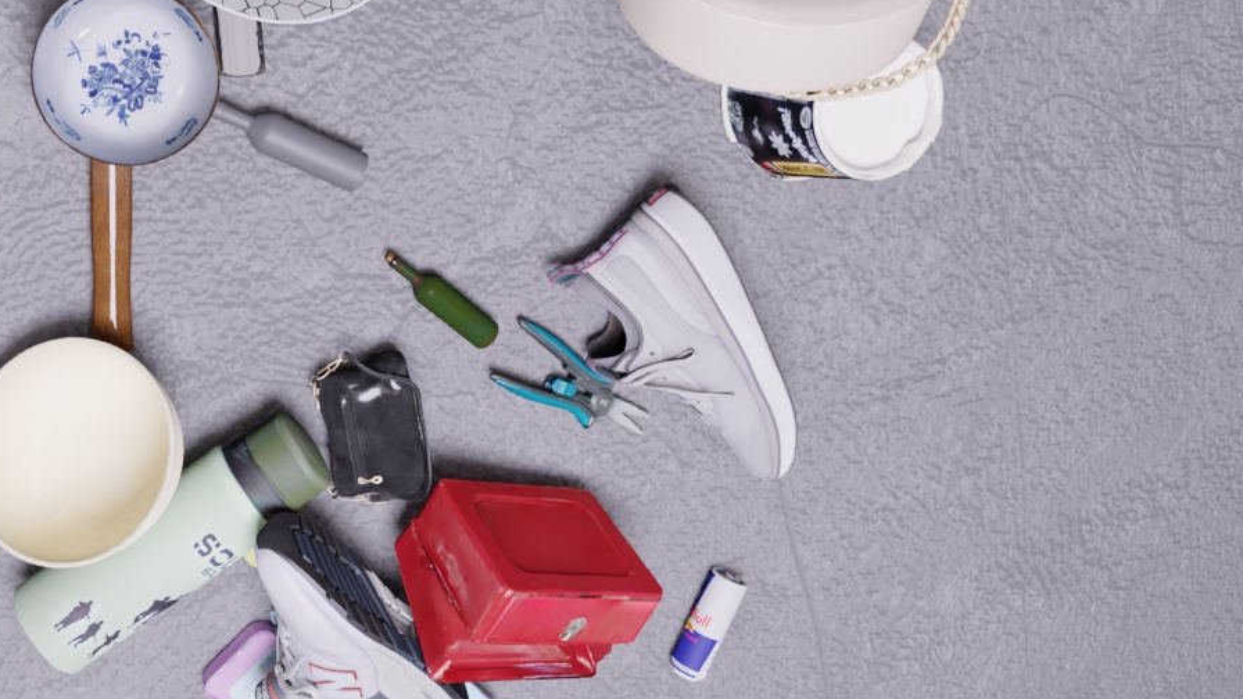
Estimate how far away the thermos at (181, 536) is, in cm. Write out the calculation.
Edge pixels: (32, 643), (315, 444)
Actual size across the line of sight ≈ 24.8 cm
Size in the image = √((315 − 32)² + (643 − 444)²) = 346 px
Focal length ≈ 1270 px
Depth = focal length × actual size ÷ size in the image = 1270 × 24.8 ÷ 346 = 91.0 cm
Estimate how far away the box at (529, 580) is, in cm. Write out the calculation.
Edge pixels: (403, 586), (661, 586)
Actual size across the line of sight ≈ 19.0 cm
Size in the image = 661 − 403 = 258 px
Depth = focal length × actual size ÷ size in the image = 1270 × 19.0 ÷ 258 = 93.5 cm
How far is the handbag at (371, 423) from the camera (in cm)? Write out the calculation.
Edge pixels: (379, 347), (410, 502)
Actual size across the line of sight ≈ 11.7 cm
Size in the image = √((410 − 379)² + (502 − 347)²) = 158 px
Depth = focal length × actual size ÷ size in the image = 1270 × 11.7 ÷ 158 = 94.0 cm
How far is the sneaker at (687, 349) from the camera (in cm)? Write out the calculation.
Edge pixels: (637, 208), (783, 476)
Actual size across the line of sight ≈ 23.5 cm
Size in the image = √((783 − 637)² + (476 − 208)²) = 305 px
Depth = focal length × actual size ÷ size in the image = 1270 × 23.5 ÷ 305 = 97.9 cm
